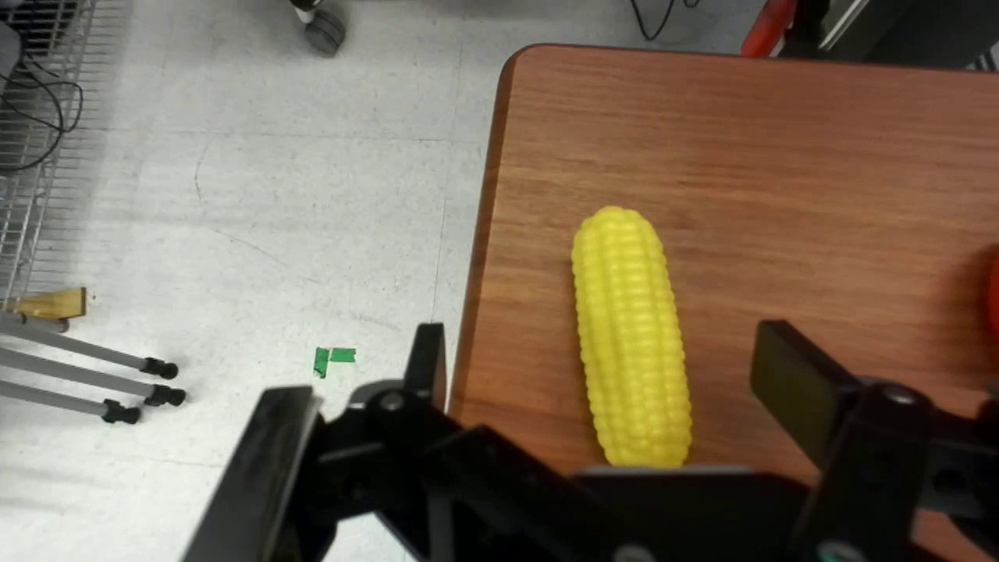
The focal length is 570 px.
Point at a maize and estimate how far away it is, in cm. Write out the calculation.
Pixel: (626, 307)
Endpoints: (581, 346), (679, 330)
Span in pixels = √((679 − 581)² + (346 − 330)²) = 99 px
Actual span ≈ 3.2 cm
Depth = focal length × actual span / span in pixels = 570 × 3.2 / 99 = 18.4 cm
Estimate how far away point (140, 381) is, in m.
0.896
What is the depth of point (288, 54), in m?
1.082
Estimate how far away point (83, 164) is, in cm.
107.2
